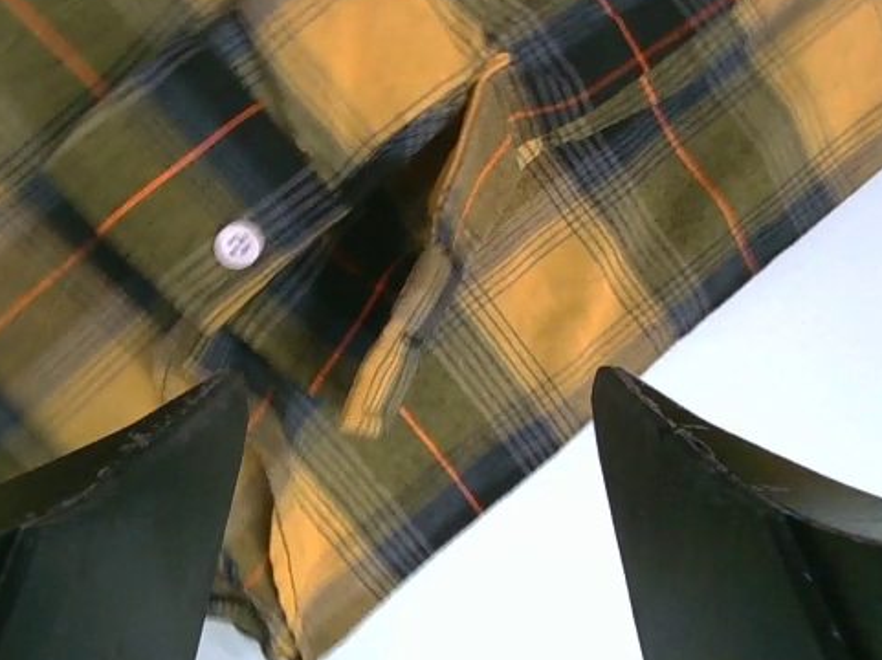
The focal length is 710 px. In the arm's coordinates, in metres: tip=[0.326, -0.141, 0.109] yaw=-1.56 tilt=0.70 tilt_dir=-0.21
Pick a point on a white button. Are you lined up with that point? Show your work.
White button: pixel (237, 244)
Where the gripper would land if lowered straight down: (375, 298)
Gap right in the image: about -0.041 m
Gap up in the image: about 0.021 m
Image right, in the arm's axes = (cos(yaw), sin(yaw)) = (cos(-1.56), sin(-1.56)) = (0.011, -1.000)
Image up, in the arm's axes = (-sin(yaw), cos(yaw)) = (1.000, 0.011)
Move = gap right * image right + gap up * image up = -0.041 * (0.011, -1.000) + 0.021 * (1.000, 0.011) = (0.021, 0.041) m
Target = tip + move = (0.326, -0.141) + (0.021, 0.041) = (0.347, -0.100) m
Length of the move = sqrt(0.021^2 + 0.041^2) = 0.046 m
Lined up (within 0.02 m)? 0.046 >= 0.02, so no
